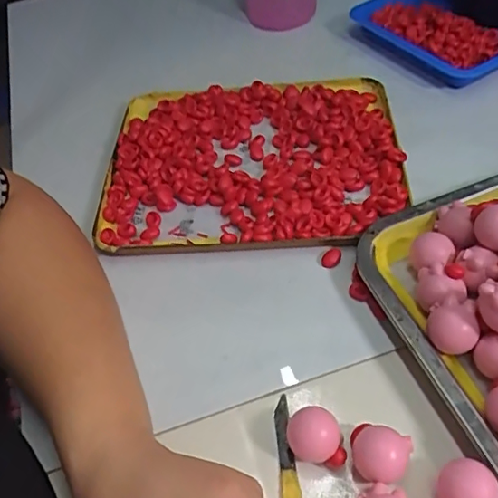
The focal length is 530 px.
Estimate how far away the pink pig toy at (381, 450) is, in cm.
29.1
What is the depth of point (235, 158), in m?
0.456
